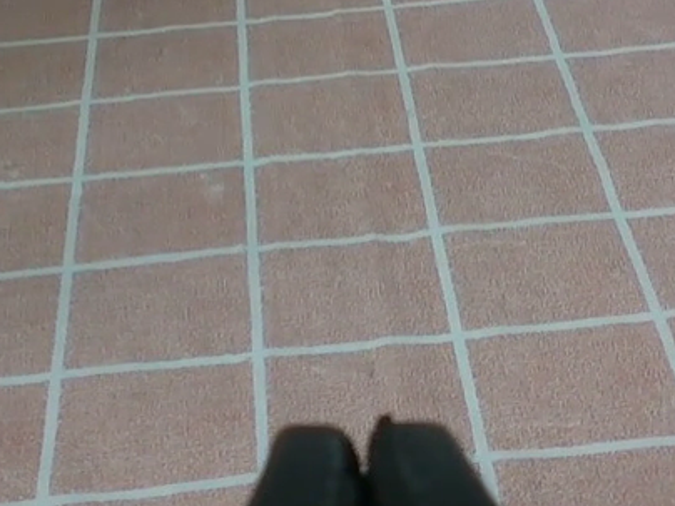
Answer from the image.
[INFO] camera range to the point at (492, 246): 40.1 centimeters
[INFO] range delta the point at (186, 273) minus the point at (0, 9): -11.3 centimeters
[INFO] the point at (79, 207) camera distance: 42.6 centimeters
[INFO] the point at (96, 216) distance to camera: 42.3 centimeters
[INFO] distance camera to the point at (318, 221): 41.5 centimeters
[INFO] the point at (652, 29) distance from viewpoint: 47.6 centimeters
